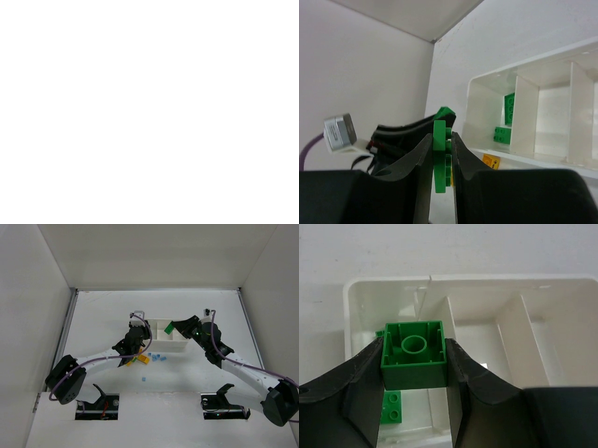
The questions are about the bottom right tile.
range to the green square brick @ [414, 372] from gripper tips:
2.9 cm.
